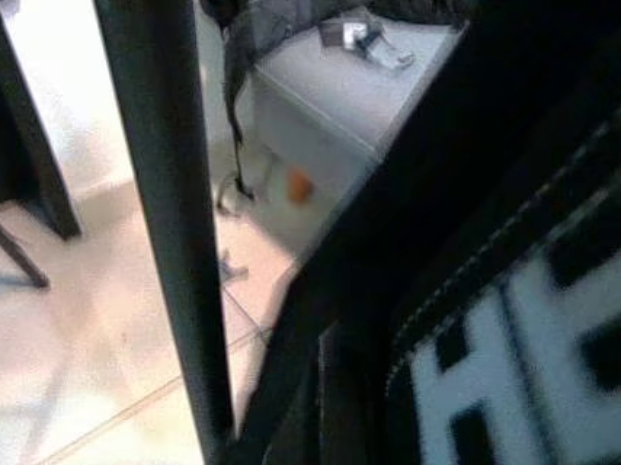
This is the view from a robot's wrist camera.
Q1. Say whether the point at (19, 50) is located less than 60 cm from the camera that shot this. Write 1 for yes and 0 for no.
A1. 0

Q2. If you measured straight from the point at (64, 140) to the point at (533, 345) with a ruler, what would you get?
A2. It's about 88.6 cm.

Q3. In this photo, does the point at (533, 345) lie less than 10 cm from the point the shot was taken from? Write 1 for yes and 0 for no.
A3. 1

Q4. For this image, determine the depth of the point at (64, 140).
A4. The camera is 84.7 cm from the point at (64, 140).

Q5. What's the z-distance of the point at (12, 150) from the camera?
A5. The camera is 86.1 cm from the point at (12, 150).

